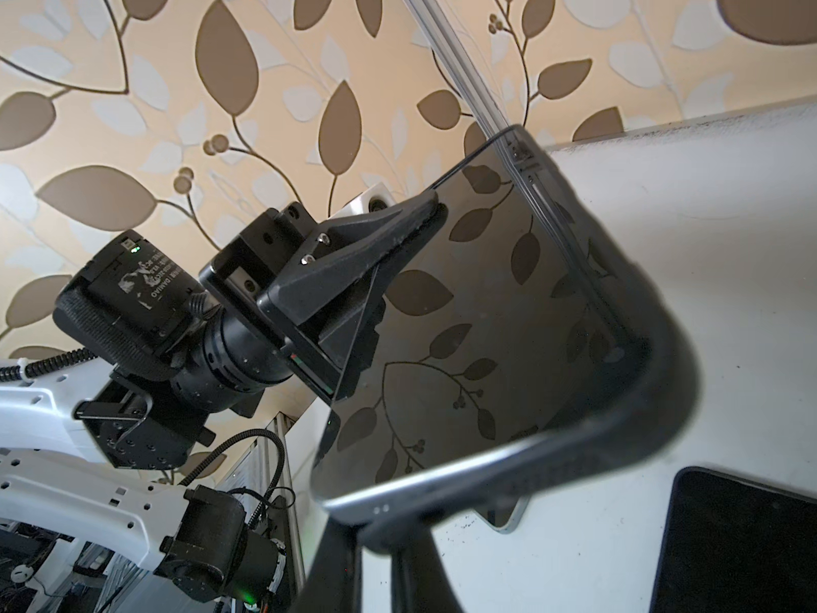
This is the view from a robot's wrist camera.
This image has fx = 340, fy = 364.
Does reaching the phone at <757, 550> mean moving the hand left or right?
Right for the phone at <757, 550>.

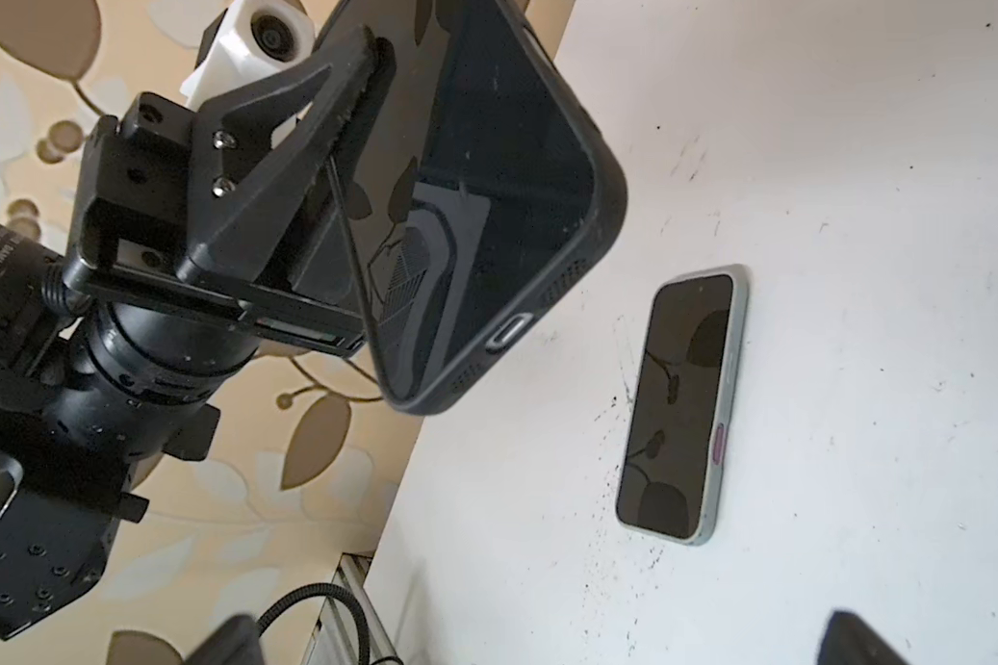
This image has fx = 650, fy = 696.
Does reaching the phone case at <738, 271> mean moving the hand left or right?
Right for the phone case at <738, 271>.

